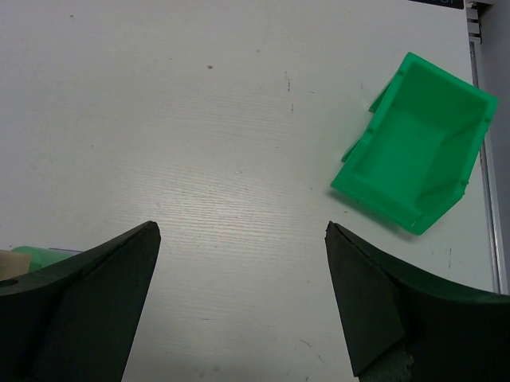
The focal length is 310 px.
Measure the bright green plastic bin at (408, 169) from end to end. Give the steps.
True size ~ 18.5 cm
Edges: (382, 214), (456, 78)
Size in the image = sqrt((456 - 382)**2 + (214 - 78)**2) = 155 px
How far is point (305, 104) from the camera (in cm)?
42.9
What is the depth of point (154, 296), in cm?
34.9
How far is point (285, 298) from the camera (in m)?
0.361
